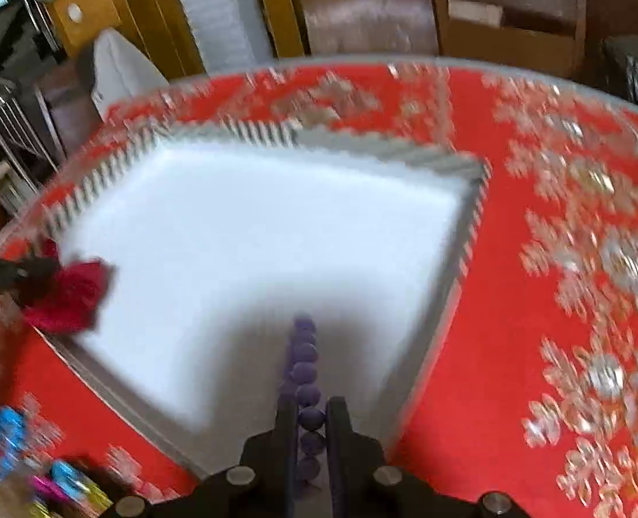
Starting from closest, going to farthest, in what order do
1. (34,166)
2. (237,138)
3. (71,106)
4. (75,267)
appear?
(75,267) < (237,138) < (71,106) < (34,166)

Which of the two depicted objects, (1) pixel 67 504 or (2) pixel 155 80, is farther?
(2) pixel 155 80

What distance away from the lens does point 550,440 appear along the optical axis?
12.3 cm

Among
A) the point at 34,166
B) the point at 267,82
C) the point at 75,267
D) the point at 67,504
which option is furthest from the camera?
the point at 34,166

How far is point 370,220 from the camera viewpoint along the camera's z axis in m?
0.231

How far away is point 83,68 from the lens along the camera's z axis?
0.765 m

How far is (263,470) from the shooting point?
0.241 ft

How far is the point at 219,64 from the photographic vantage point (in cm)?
104.4

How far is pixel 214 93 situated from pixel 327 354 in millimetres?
454

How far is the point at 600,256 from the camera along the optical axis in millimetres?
187

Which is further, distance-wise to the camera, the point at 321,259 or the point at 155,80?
the point at 155,80

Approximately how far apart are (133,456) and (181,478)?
0.034 meters

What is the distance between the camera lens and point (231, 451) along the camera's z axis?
0.144 m

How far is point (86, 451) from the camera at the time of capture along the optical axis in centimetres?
15.1

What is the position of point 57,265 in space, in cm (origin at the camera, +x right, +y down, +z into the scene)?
(-19.0, -0.3, 21.0)

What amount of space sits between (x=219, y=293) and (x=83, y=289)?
10.3cm

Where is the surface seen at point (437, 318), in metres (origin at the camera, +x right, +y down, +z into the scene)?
(0.061, 0.029, 0.173)

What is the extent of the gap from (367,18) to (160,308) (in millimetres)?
900

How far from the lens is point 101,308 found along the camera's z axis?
0.220 meters

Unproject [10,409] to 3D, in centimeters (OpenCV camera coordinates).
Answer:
(-22.6, 9.8, 16.7)

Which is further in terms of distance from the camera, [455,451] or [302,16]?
[302,16]

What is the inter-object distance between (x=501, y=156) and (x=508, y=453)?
237mm

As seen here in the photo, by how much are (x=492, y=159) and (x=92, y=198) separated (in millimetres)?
363
